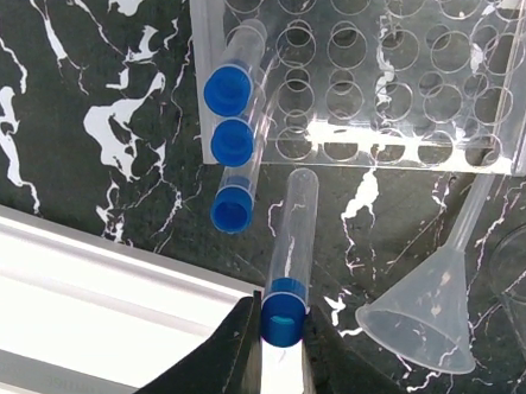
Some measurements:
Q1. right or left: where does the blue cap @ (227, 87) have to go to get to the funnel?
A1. Right

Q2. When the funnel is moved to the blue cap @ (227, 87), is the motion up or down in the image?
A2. Up

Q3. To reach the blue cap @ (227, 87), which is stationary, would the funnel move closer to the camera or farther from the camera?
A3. Closer

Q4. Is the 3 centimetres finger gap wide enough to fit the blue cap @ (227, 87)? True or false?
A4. True

